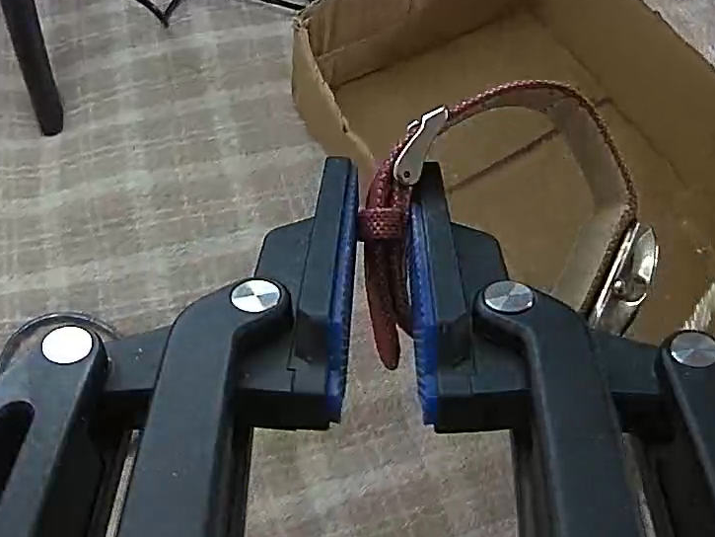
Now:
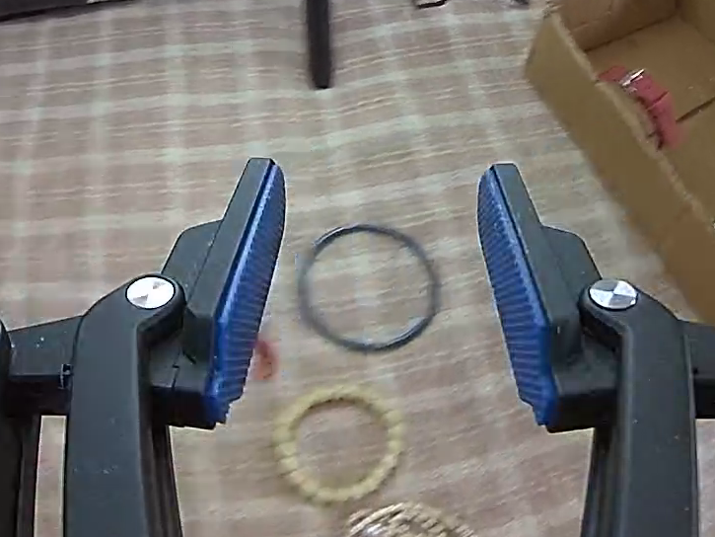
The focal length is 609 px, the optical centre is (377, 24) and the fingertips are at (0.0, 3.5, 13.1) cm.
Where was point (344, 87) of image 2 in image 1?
[71, 133]
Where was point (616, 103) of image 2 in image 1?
[369, 156]
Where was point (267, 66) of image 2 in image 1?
out of view
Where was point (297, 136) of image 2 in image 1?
[10, 198]
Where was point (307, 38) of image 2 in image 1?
[24, 75]
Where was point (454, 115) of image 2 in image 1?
[192, 168]
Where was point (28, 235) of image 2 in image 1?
out of view
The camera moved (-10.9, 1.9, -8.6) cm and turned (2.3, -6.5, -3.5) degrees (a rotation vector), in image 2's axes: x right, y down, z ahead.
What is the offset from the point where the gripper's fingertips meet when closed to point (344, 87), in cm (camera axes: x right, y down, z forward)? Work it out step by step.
In image 1: (71, 133)
Lens distortion: too large to triangulate
Estimated depth ≈ 38.0 cm
Right of the camera = (x − centre x) × depth / focal length = (344 − 377) × 38.0 / 609 = -2.1 cm
Down from the camera = (y − centre y) × depth / focal length = (87 − 24) × 38.0 / 609 = 3.9 cm
Offset = (right, down, depth) − fingertips = (-2.1, 3.9, 38.0) − (0.0, 3.5, 13.1) = (-2.1, 0.4, 24.9) cm
Would the fingertips close on that exact spot? no
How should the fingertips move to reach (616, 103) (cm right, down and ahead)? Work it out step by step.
In image 1: (369, 156)
Lens distortion: too large to triangulate
Estimated depth ≈ 30.6 cm
Right of the camera ≈ 12.8 cm
Down from the camera ≈ 4.2 cm
Offset = (right, down, depth) − fingertips = (12.8, 4.2, 30.6) − (0.0, 3.5, 13.1) = (12.8, 0.7, 17.5) cm
Would the fingertips close on that exact spot? no
